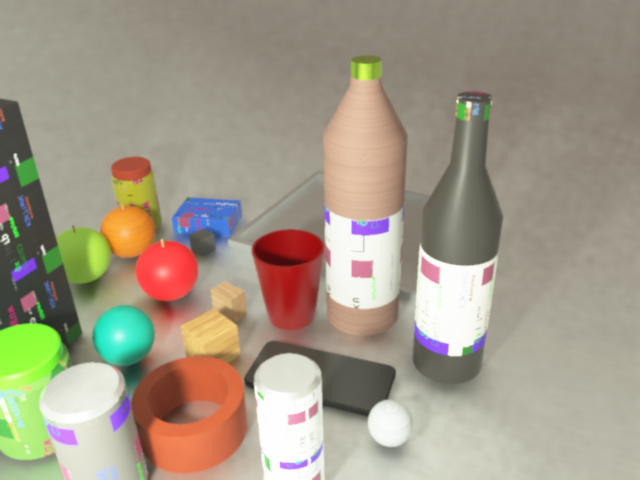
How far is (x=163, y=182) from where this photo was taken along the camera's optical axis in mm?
1108

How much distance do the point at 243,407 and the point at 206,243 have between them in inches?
13.46

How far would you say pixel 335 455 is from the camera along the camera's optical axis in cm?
59.6

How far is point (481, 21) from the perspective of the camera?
209.5 centimetres

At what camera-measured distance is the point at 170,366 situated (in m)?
0.636

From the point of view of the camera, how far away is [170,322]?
773 mm

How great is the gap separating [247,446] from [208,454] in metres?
0.044

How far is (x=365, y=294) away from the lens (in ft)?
2.337

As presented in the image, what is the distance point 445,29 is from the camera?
2.012 metres

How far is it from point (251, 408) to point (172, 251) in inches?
9.22

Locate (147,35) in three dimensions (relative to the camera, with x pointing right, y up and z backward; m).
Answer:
(-0.554, 0.657, -2.037)

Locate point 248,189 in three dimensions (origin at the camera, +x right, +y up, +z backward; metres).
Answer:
(-0.122, 0.086, -1.077)

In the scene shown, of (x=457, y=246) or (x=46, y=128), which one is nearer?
(x=457, y=246)

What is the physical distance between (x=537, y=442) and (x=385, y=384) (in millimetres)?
156

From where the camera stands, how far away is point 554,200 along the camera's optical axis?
1.018 meters

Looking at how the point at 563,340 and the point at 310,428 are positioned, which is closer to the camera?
the point at 310,428

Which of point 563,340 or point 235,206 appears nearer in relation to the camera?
point 563,340

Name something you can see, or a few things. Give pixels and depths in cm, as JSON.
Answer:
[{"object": "bottle", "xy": [458, 254], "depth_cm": 58.9}, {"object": "can", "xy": [92, 424], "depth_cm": 49.0}]
